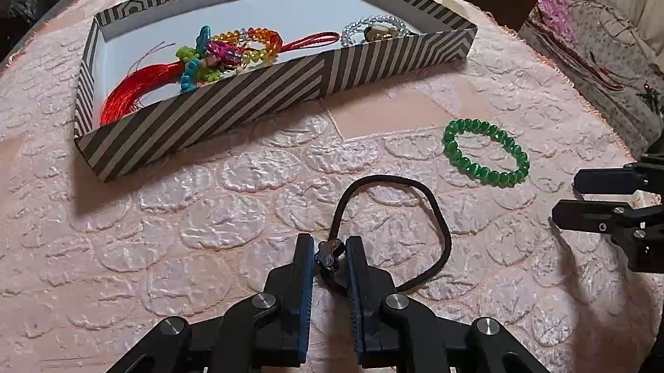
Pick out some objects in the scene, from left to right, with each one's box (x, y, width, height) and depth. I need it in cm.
1. red tassel: [100, 60, 85, 65], 16.5 cm
2. green bead bracelet: [443, 119, 87, 68], 17.0 cm

